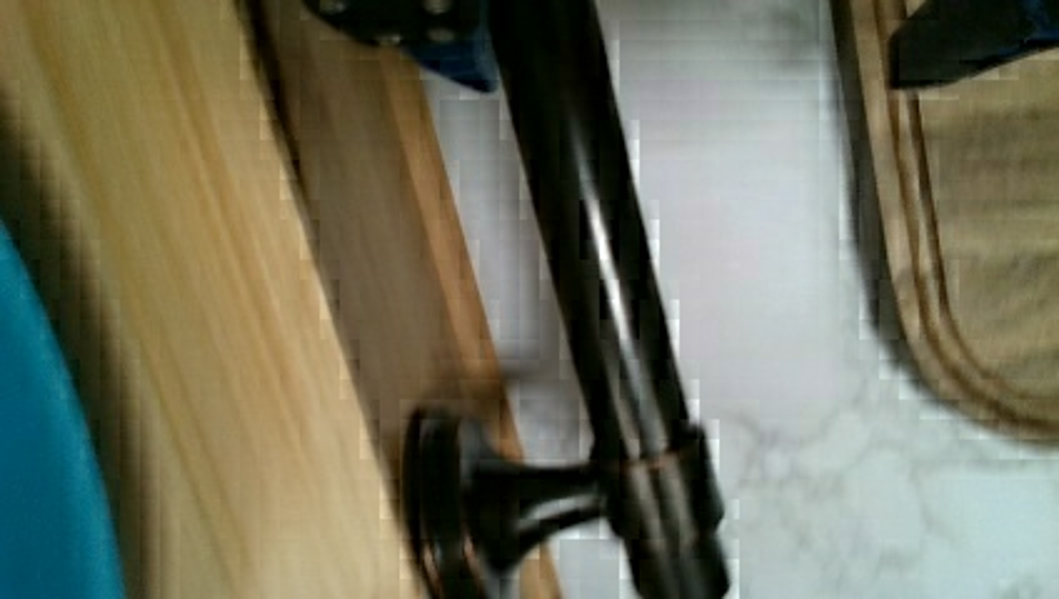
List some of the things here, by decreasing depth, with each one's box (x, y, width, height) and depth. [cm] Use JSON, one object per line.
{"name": "wooden cutting board", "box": [834, 0, 225, 442], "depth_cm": 21.6}
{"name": "black metal handle", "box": [490, 0, 239, 599], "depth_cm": 15.7}
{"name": "blue plastic object", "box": [0, 225, 125, 374], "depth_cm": 10.2}

